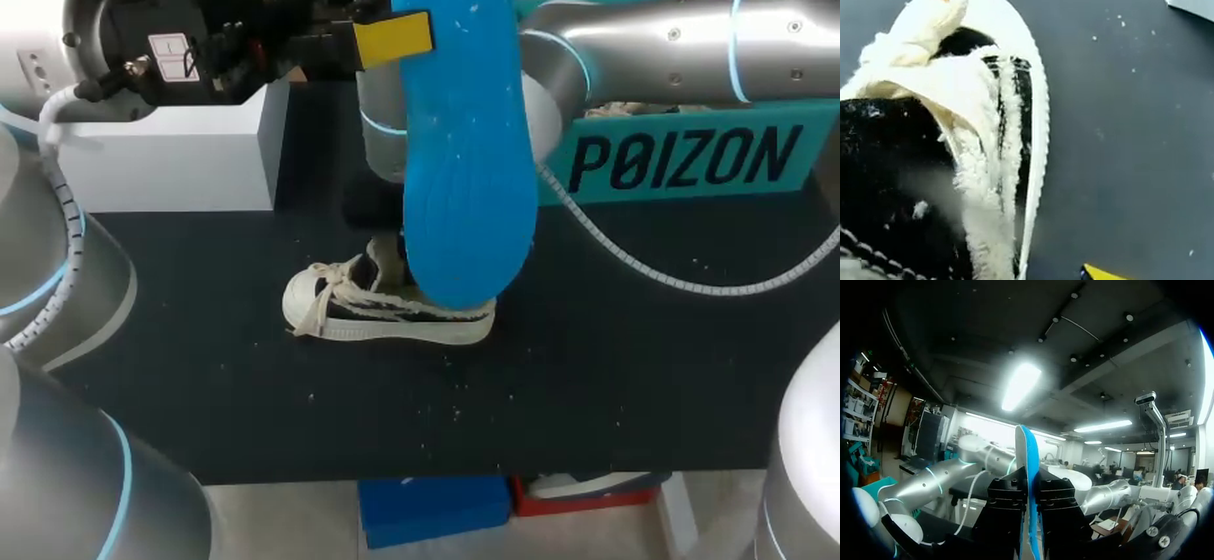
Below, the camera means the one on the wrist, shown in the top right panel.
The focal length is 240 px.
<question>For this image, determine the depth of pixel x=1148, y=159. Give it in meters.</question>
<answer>About 0.150 m from the camera.</answer>
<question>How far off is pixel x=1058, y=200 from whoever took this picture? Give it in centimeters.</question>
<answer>I'd say 14.3 cm.</answer>
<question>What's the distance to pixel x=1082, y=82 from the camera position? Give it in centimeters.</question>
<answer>Its depth is about 15.5 cm.</answer>
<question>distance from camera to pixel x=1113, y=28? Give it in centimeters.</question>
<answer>About 16.4 cm from the camera.</answer>
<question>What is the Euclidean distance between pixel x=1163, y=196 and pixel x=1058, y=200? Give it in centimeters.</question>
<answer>The distance is about 7.7 cm.</answer>
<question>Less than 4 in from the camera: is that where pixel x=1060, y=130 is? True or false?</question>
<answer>false</answer>
